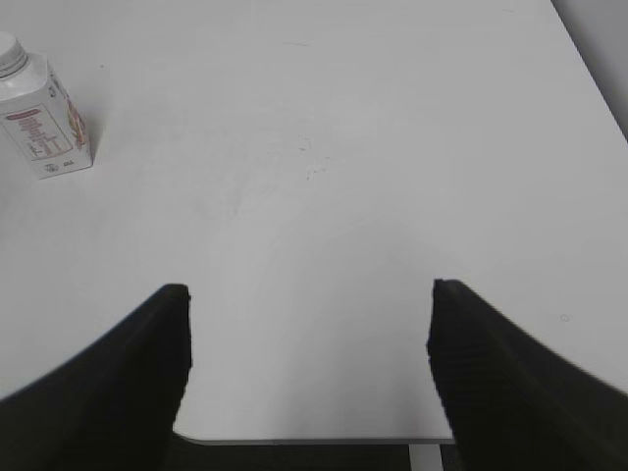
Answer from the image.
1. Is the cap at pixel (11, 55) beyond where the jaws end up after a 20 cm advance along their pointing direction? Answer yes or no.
Yes
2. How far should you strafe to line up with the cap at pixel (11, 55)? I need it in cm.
left 22
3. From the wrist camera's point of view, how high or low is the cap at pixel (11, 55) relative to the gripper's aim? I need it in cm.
up 3
